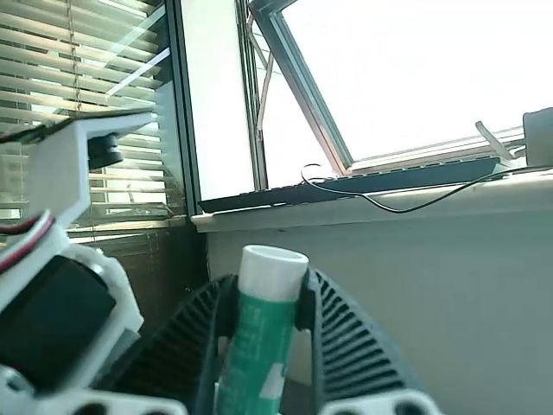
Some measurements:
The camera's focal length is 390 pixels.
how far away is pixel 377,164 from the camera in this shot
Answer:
Roughly 36.3 in from the viewpoint.
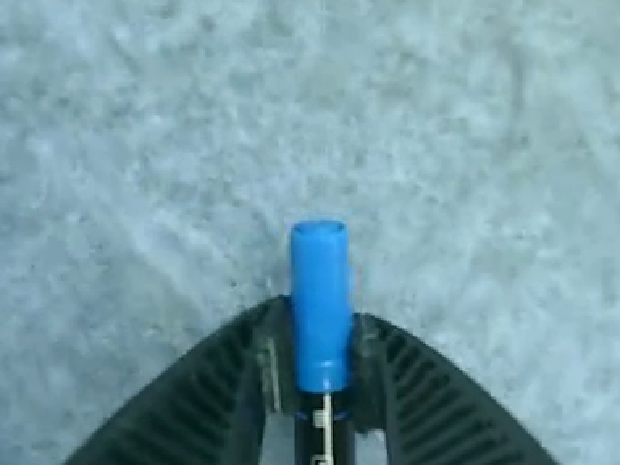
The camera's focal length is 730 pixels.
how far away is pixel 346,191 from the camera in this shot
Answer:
Roughly 5.1 in from the viewpoint.
